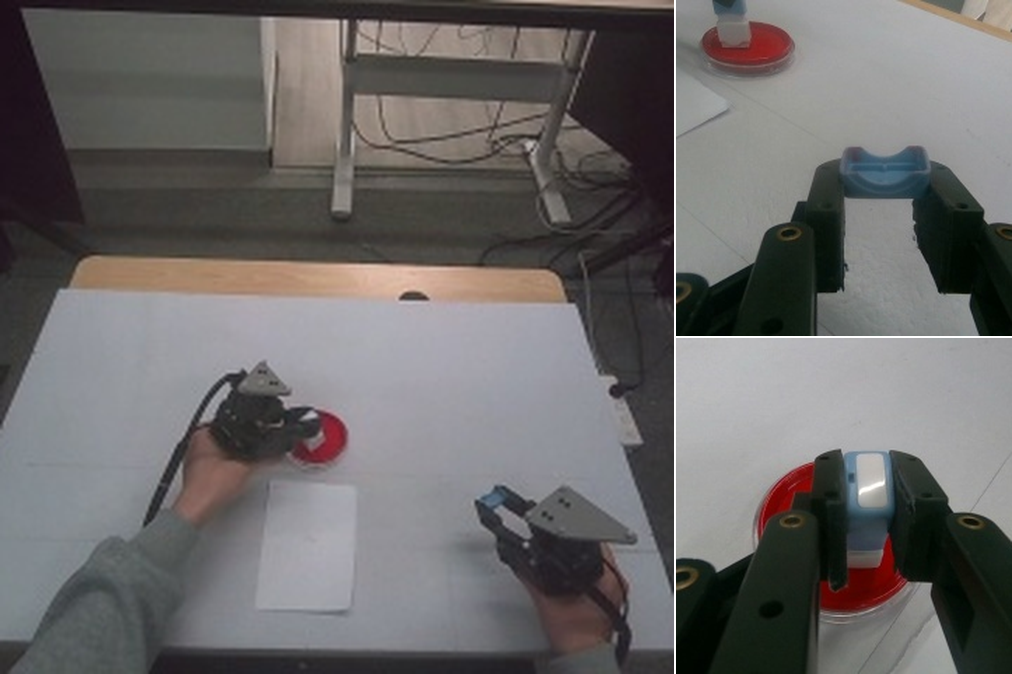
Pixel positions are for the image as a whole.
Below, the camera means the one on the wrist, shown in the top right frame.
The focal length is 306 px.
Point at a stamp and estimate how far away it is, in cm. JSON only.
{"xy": [732, 24], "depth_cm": 23.9}
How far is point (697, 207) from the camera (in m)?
0.162
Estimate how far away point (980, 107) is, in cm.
26.4
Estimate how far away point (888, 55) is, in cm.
30.7
